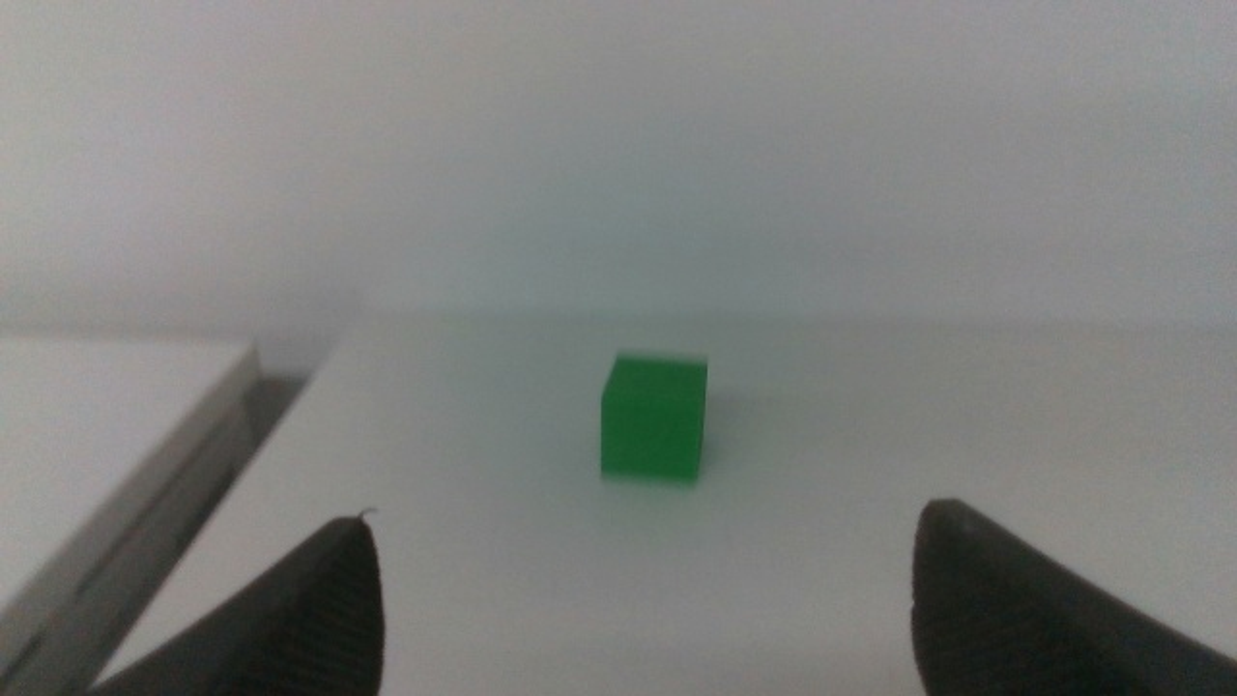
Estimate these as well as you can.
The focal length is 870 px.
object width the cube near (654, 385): 5 centimetres
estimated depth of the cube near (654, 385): 45 centimetres
